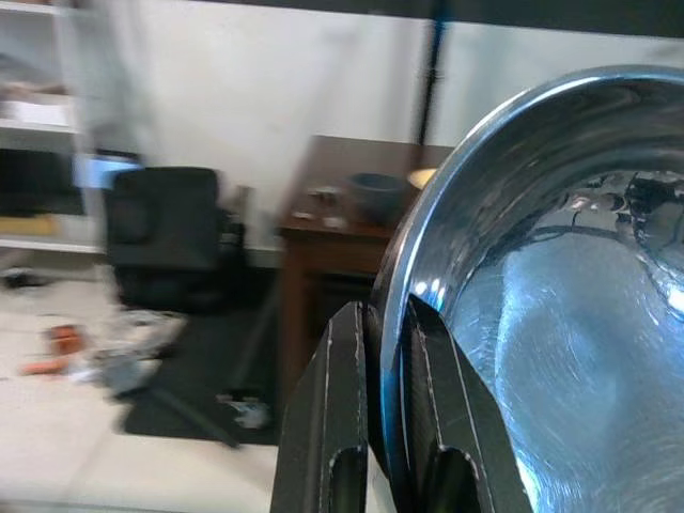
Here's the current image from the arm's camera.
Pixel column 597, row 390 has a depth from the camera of 5 inches.
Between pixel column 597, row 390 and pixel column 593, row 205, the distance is 2 inches.
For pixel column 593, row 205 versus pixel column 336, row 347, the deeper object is pixel column 593, row 205.
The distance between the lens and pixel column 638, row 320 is 5 inches.
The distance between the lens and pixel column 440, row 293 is 5 inches.
